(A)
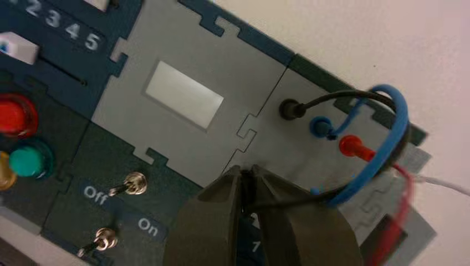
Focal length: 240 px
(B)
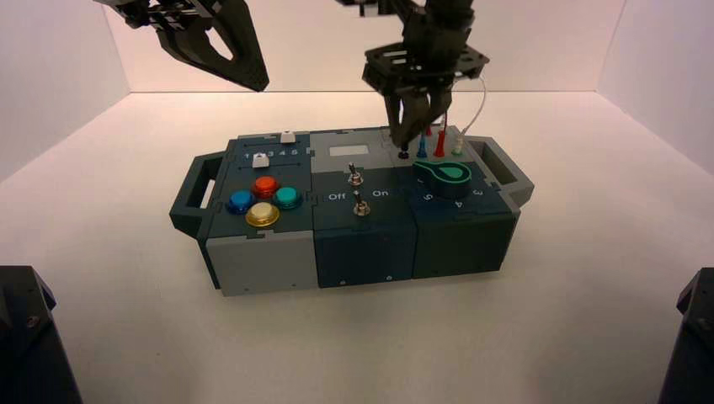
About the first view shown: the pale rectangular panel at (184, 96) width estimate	2.5 centimeters.
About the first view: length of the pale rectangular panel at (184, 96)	4.9 centimeters.
